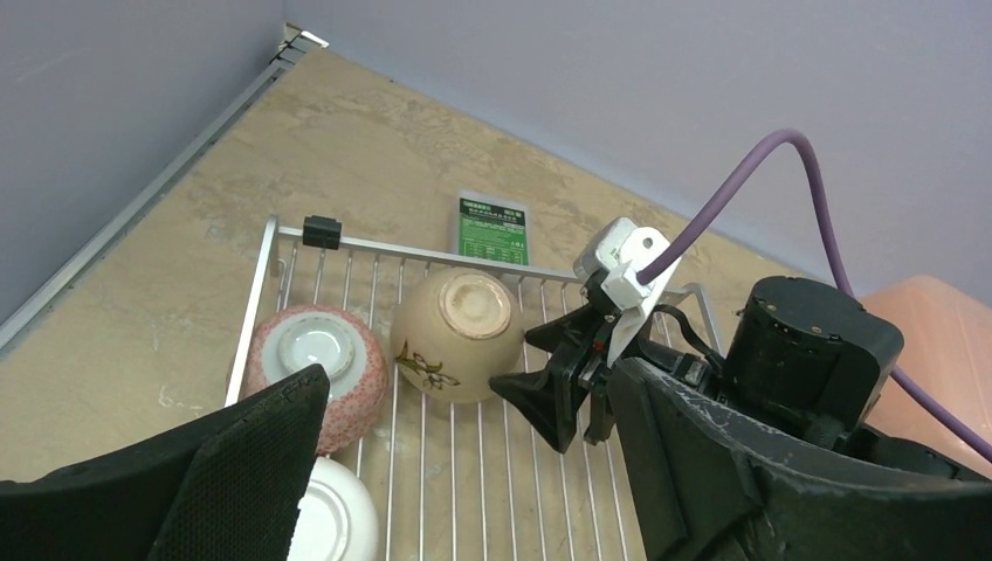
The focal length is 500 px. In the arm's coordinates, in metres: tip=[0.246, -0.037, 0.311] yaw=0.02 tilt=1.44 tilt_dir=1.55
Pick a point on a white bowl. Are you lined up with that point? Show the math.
White bowl: at (336, 537)
Going straight down, the gripper lands at: (376, 510)
Error right in the image ≈ -0.022 m
Error up in the image ≈ -0.019 m
Image right, in the arm's axes = (cos(yaw), sin(yaw)) = (cos(0.02), sin(0.02)) = (1.000, 0.020)
Image up, in the arm's axes = (-sin(yaw), cos(yaw)) = (-0.020, 1.000)
Move = error right * image right + error up * image up = -0.022 * (1.000, 0.020) + (-0.019) * (-0.020, 1.000) = (-0.022, -0.019) m
New position = tip + move = (0.246, -0.037) + (-0.022, -0.019) = (0.224, -0.056) m
Length of the move = sqrt((-0.022)^2 + (-0.019)^2) = 0.029 m
Lined up (within 0.02 m)? 0.029 >= 0.02, so no
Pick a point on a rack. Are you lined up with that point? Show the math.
Rack: at (483, 497)
Going straight down, the gripper lands at: (376, 510)
Error right in the image ≈ 0.096 m
Error up in the image ≈ 0.031 m
Image right, in the arm's axes = (cos(yaw), sin(yaw)) = (cos(0.02), sin(0.02)) = (1.000, 0.020)
Image up, in the arm's axes = (-sin(yaw), cos(yaw)) = (-0.020, 1.000)
Move = error right * image right + error up * image up = 0.096 * (1.000, 0.020) + 0.031 * (-0.020, 1.000) = (0.095, 0.033) m
New position = tip + move = (0.246, -0.037) + (0.095, 0.033) = (0.341, -0.004) m
Length of the move = sqrt(0.095^2 + 0.033^2) = 0.101 m
Lined up (within 0.02 m)? 0.101 >= 0.02, so no
